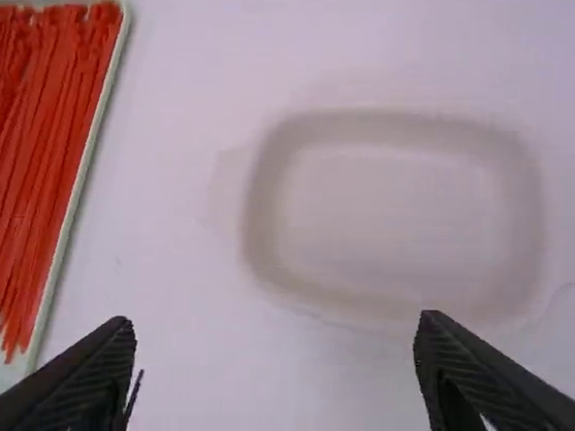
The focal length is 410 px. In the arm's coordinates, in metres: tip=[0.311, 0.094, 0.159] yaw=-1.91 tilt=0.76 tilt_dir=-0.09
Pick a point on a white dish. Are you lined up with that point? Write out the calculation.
White dish: at (391, 216)
Going straight down, the gripper lands at: (345, 315)
Error right in the picture ≈ 0.036 m
Error up in the picture ≈ 0.068 m
Picture right, in the arm's axes = (cos(yaw), sin(yaw)) = (cos(-1.91), sin(-1.91)) = (-0.333, -0.943)
Picture up, in the arm's axes = (-sin(yaw), cos(yaw)) = (0.943, -0.333)
Move = error right * picture right + error up * picture up = 0.036 * (-0.333, -0.943) + 0.068 * (0.943, -0.333) = (0.052, -0.057) m
Goal = tip + move = (0.311, 0.094) + (0.052, -0.057) = (0.363, 0.037) m
Length of the move = sqrt(0.052^2 + (-0.057)^2) = 0.077 m
Lined up (within 0.02 m)? 0.077 >= 0.02, so no
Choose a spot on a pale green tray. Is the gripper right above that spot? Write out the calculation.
Pale green tray: at (0, 373)
Going straight down, the gripper lands at: (345, 315)
Error right in the picture ≈ -0.277 m
Error up in the picture ≈ -0.046 m
Picture right, in the arm's axes = (cos(yaw), sin(yaw)) = (cos(-1.91), sin(-1.91)) = (-0.333, -0.943)
Picture up, in the arm's axes = (-sin(yaw), cos(yaw)) = (0.943, -0.333)
Move = error right * picture right + error up * picture up = -0.277 * (-0.333, -0.943) + (-0.046) * (0.943, -0.333) = (0.049, 0.277) m
Goal = tip + move = (0.311, 0.094) + (0.049, 0.277) = (0.360, 0.371) m
Length of the move = sqrt(0.049^2 + 0.277^2) = 0.281 m
Lined up (within 0.02 m)? 0.281 >= 0.02, so no
